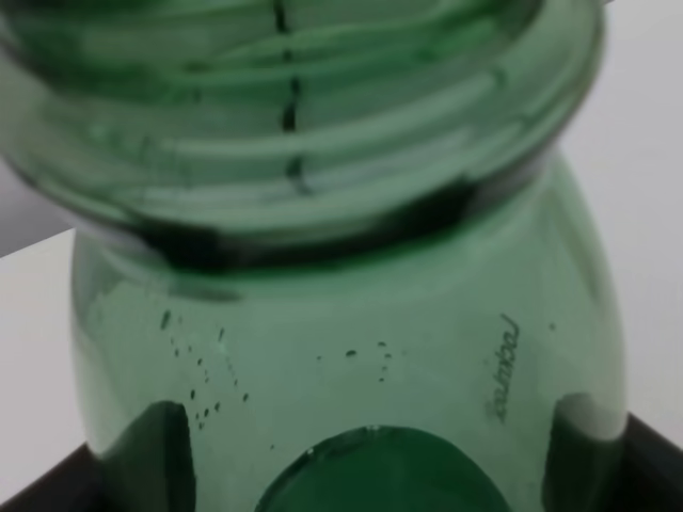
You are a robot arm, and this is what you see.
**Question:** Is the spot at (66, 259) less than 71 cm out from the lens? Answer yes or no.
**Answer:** yes

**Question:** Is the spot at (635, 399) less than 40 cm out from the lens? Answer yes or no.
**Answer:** yes

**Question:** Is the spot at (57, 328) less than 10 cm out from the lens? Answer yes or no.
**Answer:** no

